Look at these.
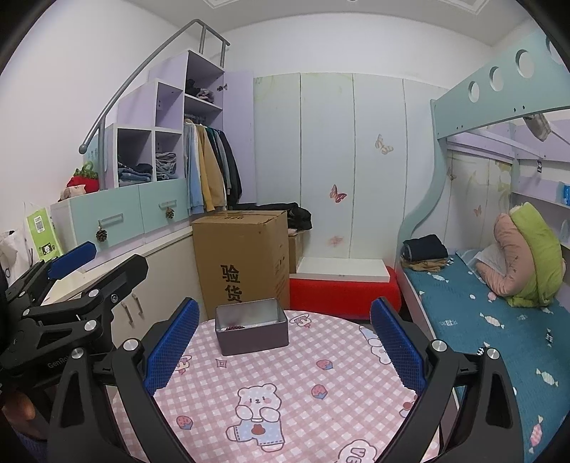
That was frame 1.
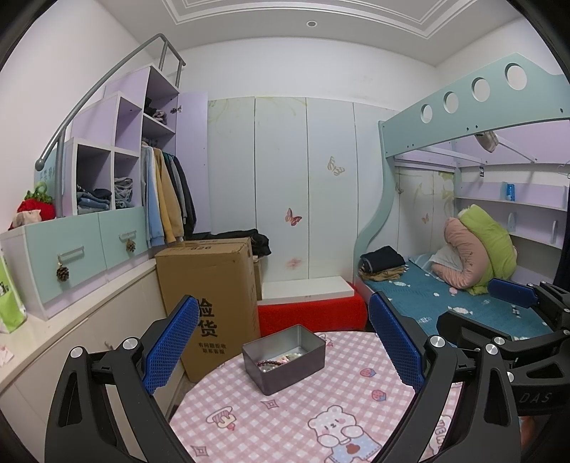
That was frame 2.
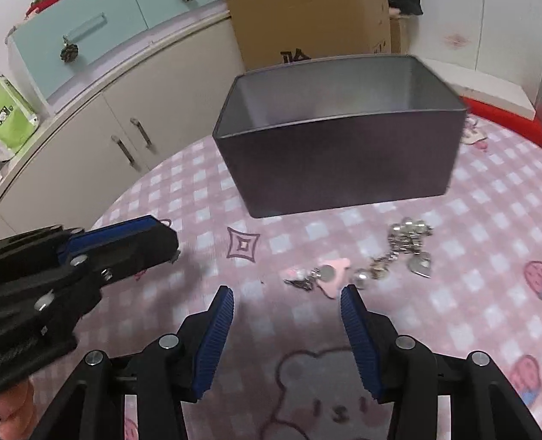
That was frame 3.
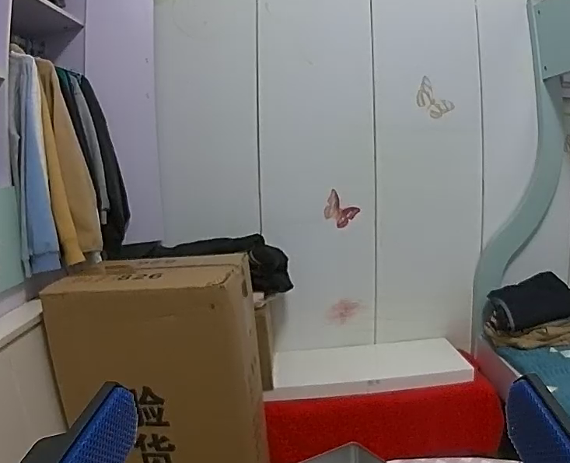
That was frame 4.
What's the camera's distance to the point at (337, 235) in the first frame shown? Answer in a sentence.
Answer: Looking through the camera, the point at (337, 235) in the first frame shown is about 166 centimetres away.
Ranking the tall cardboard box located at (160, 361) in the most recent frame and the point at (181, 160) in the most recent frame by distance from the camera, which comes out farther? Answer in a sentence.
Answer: Of the tall cardboard box located at (160, 361) in the most recent frame and the point at (181, 160) in the most recent frame, the more distant from the viewpoint is the point at (181, 160) in the most recent frame.
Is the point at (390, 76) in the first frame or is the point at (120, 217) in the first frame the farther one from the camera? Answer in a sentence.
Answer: Between the point at (120, 217) in the first frame and the point at (390, 76) in the first frame, the one that lies farther from the camera is the point at (390, 76) in the first frame.
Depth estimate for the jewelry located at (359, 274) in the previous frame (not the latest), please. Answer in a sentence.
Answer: From the lens, the jewelry located at (359, 274) in the previous frame (not the latest) is about 14 centimetres away.
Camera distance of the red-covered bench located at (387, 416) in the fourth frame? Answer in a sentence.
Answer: The red-covered bench located at (387, 416) in the fourth frame has a depth from the camera of 136 centimetres.
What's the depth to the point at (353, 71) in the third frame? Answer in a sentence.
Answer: The point at (353, 71) in the third frame sits 18 centimetres from the camera.
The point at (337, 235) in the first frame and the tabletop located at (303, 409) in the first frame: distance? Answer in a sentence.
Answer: The real-world distance between the point at (337, 235) in the first frame and the tabletop located at (303, 409) in the first frame is approximately 147 centimetres.
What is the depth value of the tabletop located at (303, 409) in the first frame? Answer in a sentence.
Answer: Measured from the camera, the tabletop located at (303, 409) in the first frame is 27 centimetres away.
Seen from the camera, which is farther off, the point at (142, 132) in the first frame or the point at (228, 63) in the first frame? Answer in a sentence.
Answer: Comparing the point at (228, 63) in the first frame and the point at (142, 132) in the first frame, the more distant object is the point at (228, 63) in the first frame.
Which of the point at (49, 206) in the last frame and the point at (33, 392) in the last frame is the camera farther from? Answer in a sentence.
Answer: Out of the point at (49, 206) in the last frame and the point at (33, 392) in the last frame, the one further from the camera is the point at (49, 206) in the last frame.
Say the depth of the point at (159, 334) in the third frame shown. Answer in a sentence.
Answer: The camera sees the point at (159, 334) in the third frame shown at a depth of 15 centimetres.
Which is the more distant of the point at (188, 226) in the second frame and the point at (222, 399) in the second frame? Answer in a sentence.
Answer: Of the point at (188, 226) in the second frame and the point at (222, 399) in the second frame, the camera is farther from the point at (188, 226) in the second frame.
